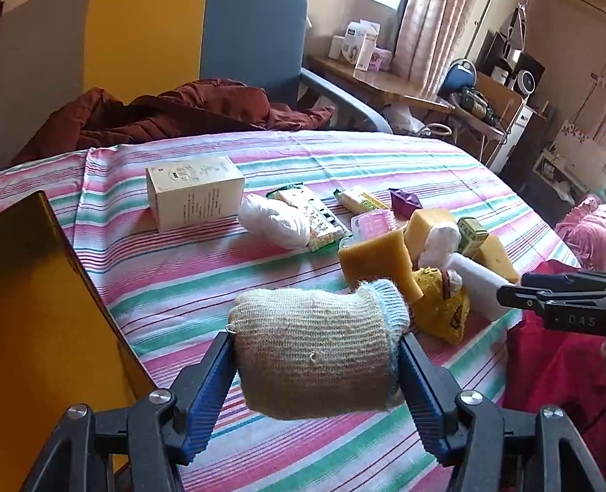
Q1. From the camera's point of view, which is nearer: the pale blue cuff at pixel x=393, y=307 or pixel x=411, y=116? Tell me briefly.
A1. The nearer one is the pale blue cuff at pixel x=393, y=307.

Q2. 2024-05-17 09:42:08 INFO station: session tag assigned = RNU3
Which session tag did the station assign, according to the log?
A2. The assigned session tag was RNU3.

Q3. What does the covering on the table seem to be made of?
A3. Striped fabric.

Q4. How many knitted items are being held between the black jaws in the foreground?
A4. Just one.

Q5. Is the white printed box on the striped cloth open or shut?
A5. The box looks shut.

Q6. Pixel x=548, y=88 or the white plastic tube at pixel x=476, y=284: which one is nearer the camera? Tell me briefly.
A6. The white plastic tube at pixel x=476, y=284 is closer.

